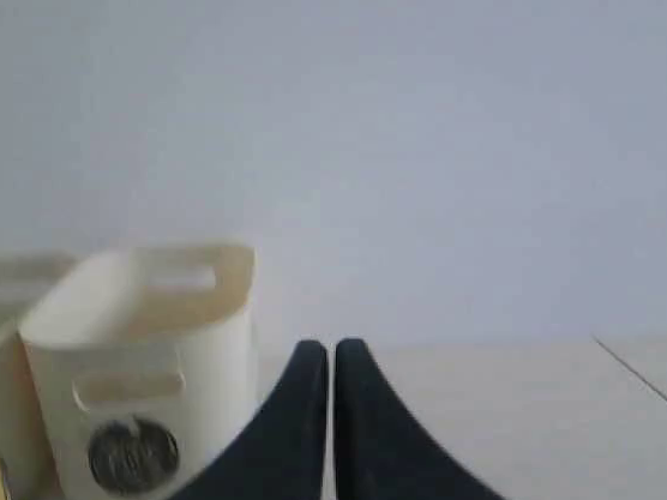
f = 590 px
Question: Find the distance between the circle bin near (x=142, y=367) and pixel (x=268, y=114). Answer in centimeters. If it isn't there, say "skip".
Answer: 30.8

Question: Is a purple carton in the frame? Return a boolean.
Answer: False

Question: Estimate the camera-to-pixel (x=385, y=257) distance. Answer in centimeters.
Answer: 68.7

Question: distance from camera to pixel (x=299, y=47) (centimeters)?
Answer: 61.1

